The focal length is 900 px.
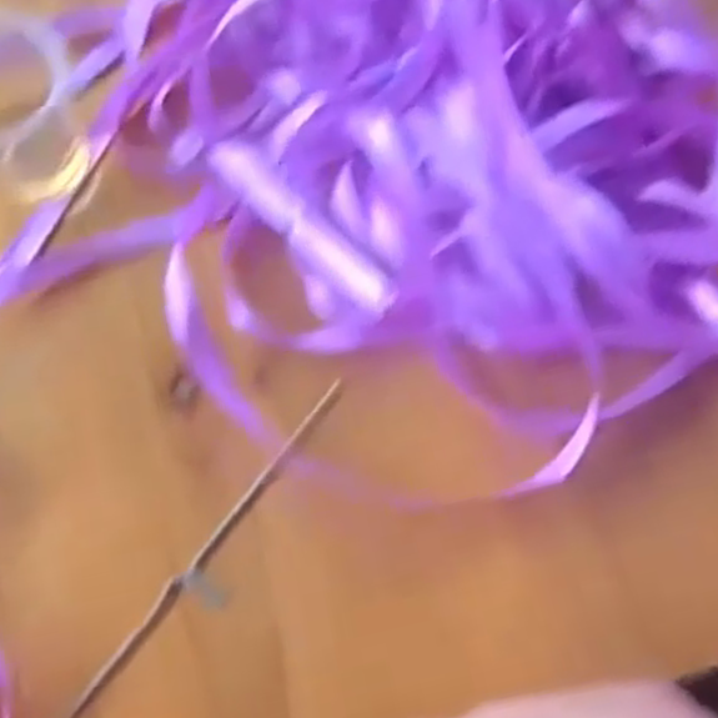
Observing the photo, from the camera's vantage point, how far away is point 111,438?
0.971 ft

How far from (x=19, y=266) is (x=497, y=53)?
180mm

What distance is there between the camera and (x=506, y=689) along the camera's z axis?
0.27 meters

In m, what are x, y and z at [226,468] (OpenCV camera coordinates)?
(-0.041, 0.034, 0.291)

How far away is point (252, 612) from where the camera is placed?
0.915 ft

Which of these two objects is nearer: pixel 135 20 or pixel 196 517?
pixel 196 517

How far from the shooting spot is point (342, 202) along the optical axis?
307 mm

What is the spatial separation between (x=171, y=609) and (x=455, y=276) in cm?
13.4

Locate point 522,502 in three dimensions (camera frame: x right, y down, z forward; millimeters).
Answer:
(51, 44, 284)

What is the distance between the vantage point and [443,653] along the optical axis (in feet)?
0.91

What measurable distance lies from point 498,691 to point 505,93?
0.611 ft

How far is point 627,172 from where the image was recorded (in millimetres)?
303

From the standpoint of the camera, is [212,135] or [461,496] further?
[212,135]

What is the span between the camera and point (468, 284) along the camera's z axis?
0.962 feet

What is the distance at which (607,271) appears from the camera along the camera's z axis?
0.28m

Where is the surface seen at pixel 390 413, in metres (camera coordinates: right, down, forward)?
(0.010, 0.017, 0.295)

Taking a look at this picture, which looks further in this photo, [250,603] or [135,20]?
[135,20]

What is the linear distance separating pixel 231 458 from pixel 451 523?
0.07 metres

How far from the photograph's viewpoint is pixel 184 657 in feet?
0.90

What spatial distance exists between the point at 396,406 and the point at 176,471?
72 millimetres

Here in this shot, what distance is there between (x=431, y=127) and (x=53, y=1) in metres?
0.17
